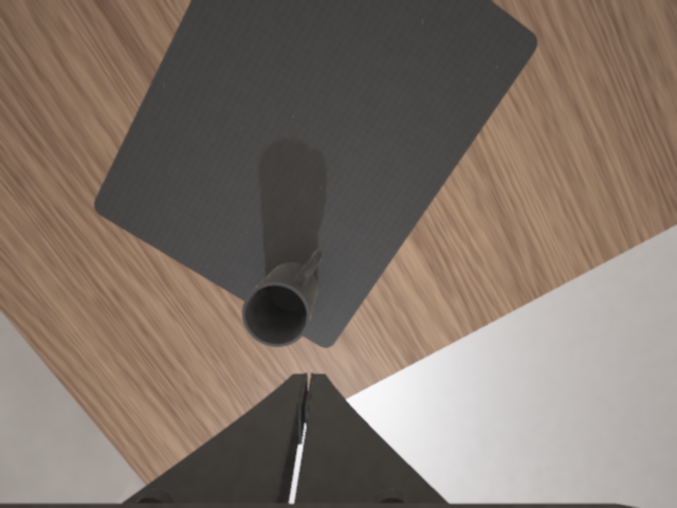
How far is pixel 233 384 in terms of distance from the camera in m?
0.387

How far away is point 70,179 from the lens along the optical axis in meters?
0.343

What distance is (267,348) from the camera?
0.378 m

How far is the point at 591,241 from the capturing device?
35.1 cm

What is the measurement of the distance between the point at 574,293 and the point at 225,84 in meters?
1.473

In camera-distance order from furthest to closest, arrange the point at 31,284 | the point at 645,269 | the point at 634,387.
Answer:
1. the point at 634,387
2. the point at 645,269
3. the point at 31,284

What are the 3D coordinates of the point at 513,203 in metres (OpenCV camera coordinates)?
(0.210, -0.060, 0.344)

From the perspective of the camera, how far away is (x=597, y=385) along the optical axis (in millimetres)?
1277

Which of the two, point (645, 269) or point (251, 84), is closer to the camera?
point (251, 84)

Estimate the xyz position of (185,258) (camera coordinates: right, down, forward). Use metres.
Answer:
(-0.191, 0.006, 0.357)

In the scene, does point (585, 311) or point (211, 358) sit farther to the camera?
point (585, 311)

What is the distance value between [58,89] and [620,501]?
2.416m

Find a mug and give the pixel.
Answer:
[281, 305]

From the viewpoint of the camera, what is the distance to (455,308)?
36.7cm

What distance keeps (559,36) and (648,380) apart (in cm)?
168.9

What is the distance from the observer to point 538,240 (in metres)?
0.351

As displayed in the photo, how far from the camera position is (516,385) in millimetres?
1280

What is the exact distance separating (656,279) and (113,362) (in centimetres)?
181.8
